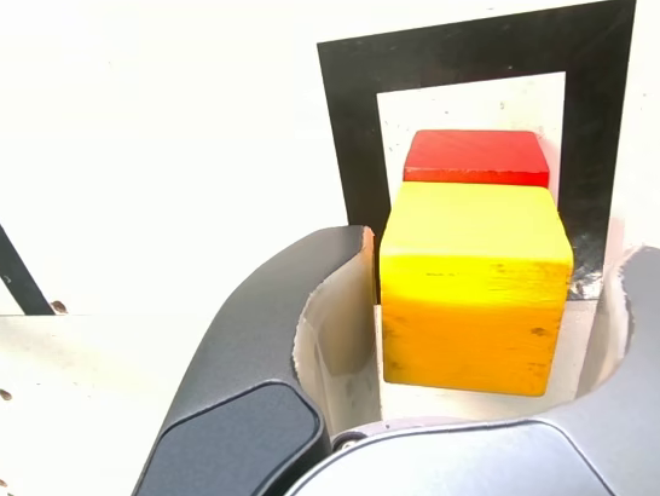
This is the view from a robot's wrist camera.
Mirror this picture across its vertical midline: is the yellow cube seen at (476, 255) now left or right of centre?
left
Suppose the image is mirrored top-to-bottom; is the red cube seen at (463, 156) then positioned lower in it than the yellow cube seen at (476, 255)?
yes
